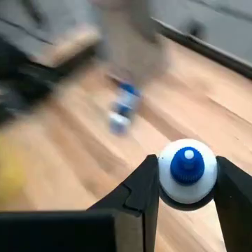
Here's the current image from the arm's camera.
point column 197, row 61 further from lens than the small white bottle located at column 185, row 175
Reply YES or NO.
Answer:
YES
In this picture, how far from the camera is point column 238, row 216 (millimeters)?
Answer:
67 millimeters
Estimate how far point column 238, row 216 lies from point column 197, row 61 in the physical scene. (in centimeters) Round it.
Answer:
53 centimeters
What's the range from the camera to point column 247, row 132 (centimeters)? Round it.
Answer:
40 centimeters
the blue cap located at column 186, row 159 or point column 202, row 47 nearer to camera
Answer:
the blue cap located at column 186, row 159
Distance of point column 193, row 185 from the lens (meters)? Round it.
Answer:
0.09 meters
